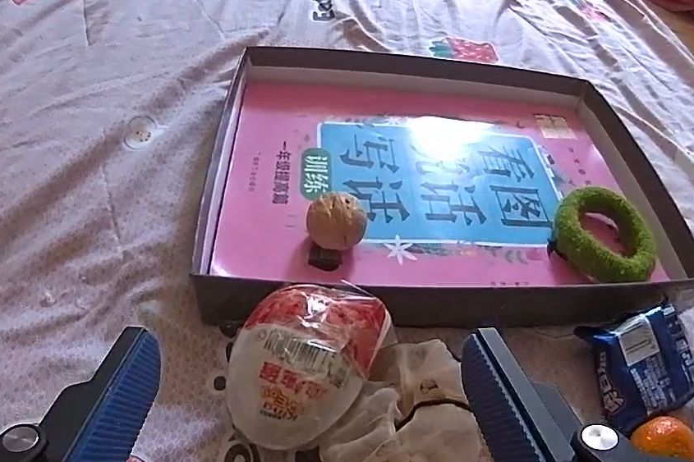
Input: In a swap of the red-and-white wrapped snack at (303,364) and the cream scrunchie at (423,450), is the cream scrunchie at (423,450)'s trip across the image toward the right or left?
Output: Left.
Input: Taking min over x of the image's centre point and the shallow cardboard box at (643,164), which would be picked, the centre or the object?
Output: The centre.
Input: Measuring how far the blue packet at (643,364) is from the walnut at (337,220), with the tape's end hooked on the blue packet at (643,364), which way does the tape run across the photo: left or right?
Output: Left.
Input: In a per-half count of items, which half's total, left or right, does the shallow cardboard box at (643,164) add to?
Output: Right.
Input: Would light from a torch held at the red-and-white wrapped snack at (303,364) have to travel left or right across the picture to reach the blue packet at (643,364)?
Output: Right.
